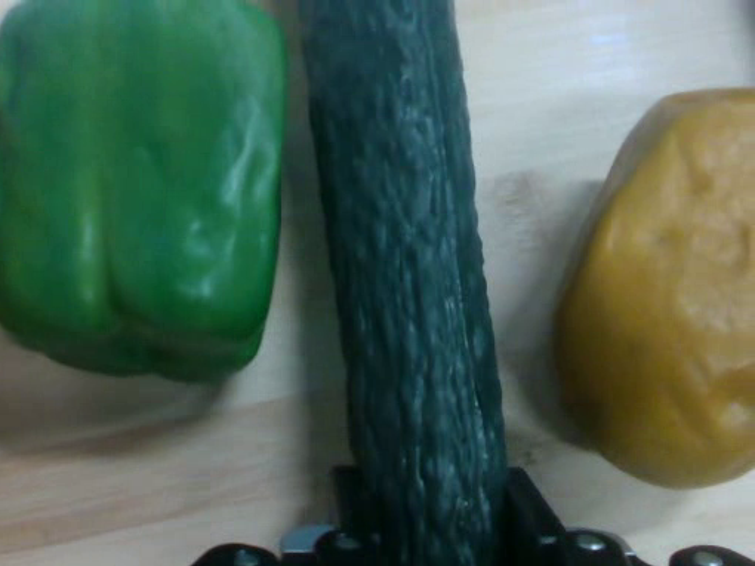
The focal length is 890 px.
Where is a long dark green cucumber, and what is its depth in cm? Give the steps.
Pixel: (406, 295)
Edges: (341, 328), (489, 310)
Span in the image = sqrt((489 - 341)^2 + (328 - 310)^2) = 149 px
True span: about 2.9 cm
Distance = focal length * true span / span in the image = 890 * 2.9 / 149 = 17.3 cm
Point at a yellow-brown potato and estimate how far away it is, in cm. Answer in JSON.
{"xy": [674, 295], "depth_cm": 17.6}
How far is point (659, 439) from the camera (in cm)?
18.0
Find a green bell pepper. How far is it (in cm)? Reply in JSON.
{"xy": [133, 180], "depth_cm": 17.6}
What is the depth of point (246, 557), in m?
0.14
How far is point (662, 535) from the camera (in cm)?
21.3
